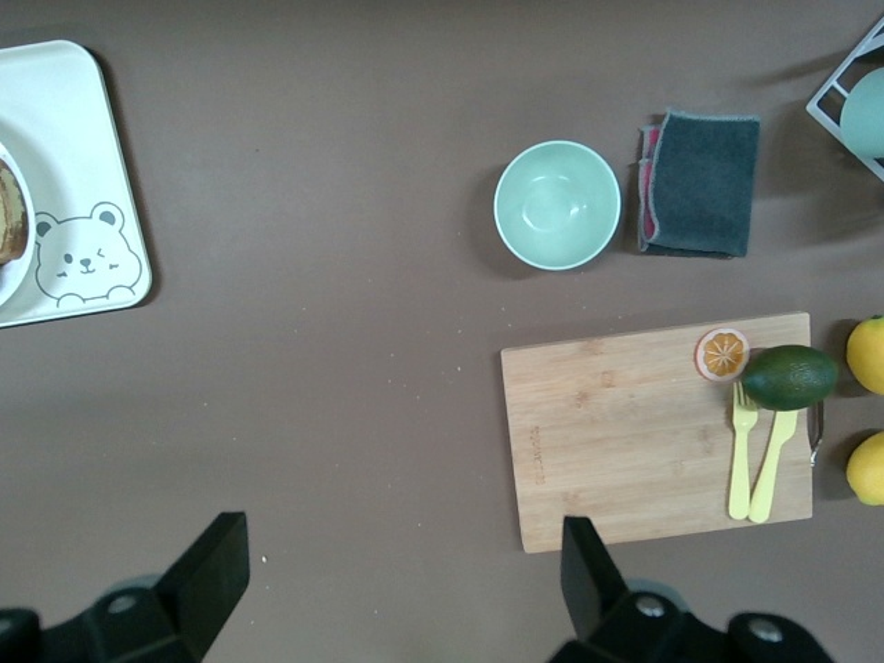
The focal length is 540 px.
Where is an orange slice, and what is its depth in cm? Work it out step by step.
Location: (723, 351)
Edges: (695, 354), (747, 354)
Apparent size = 747 - 695 = 52 px
Actual size ≈ 5.5 cm
Depth = focal length × actual size / apparent size = 540 × 5.5 / 52 = 57.1 cm
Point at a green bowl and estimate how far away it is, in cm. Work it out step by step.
Location: (557, 196)
Edges: (511, 250), (603, 158)
Apparent size = √((603 - 511)² + (250 - 158)²) = 130 px
Actual size ≈ 11.9 cm
Depth = focal length × actual size / apparent size = 540 × 11.9 / 130 = 49.4 cm
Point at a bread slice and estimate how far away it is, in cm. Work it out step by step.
Location: (14, 220)
Edges: (14, 174), (14, 258)
Apparent size = 258 - 174 = 84 px
Actual size ≈ 8.5 cm
Depth = focal length × actual size / apparent size = 540 × 8.5 / 84 = 54.6 cm
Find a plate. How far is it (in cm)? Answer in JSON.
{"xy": [14, 272], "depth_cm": 56.3}
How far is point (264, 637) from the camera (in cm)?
64.2
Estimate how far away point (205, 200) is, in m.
0.558
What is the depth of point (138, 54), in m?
0.535
